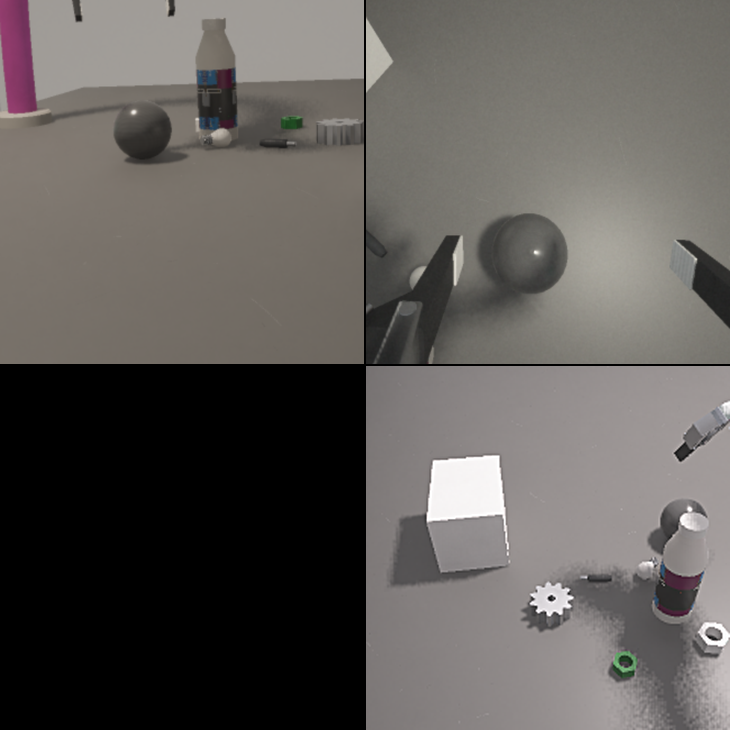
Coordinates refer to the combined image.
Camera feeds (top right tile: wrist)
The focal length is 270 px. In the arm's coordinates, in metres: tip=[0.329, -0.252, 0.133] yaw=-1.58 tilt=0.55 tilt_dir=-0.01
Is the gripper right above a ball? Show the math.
Ball: pixel (529, 253)
Going straight down, the gripper lands at: (543, 251)
Error right in the image ≈ -0.012 m
Error up in the image ≈ -0.001 m
Image right, in the arm's axes = (cos(yaw), sin(yaw)) = (cos(-1.58), sin(-1.58)) = (-0.009, -1.000)
Image up, in the arm's axes = (-sin(yaw), cos(yaw)) = (1.000, -0.009)
Move = error right × image right + error up × image up = -0.012 × (-0.009, -1.000) + (-0.001) × (1.000, -0.009) = (-0.001, 0.012) m
New position = tip + move = (0.329, -0.252) + (-0.001, 0.012) = (0.328, -0.240) m
Distance to move = √((-0.001)² + 0.012²) = 0.012 m
Lined up (within 0.02 m)? 0.012 < 0.02, so yes
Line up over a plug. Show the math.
Plug: pixel (370, 241)
Going straight down, the gripper lands at: (543, 251)
Error right in the image ≈ -0.163 m
Error up in the image ≈ 0.007 m
Image right, in the arm's axes = (cos(yaw), sin(yaw)) = (cos(-1.58), sin(-1.58)) = (-0.009, -1.000)
Image up, in the arm's axes = (-sin(yaw), cos(yaw)) = (1.000, -0.009)
Move = error right × image right + error up × image up = -0.163 × (-0.009, -1.000) + 0.007 × (1.000, -0.009) = (0.008, 0.163) m
New position = tip + move = (0.329, -0.252) + (0.008, 0.163) = (0.337, -0.089) m
Distance to move = √(0.008² + 0.163²) = 0.163 m
Already lined up (within 0.02 m)? 0.163 ≥ 0.02, so no
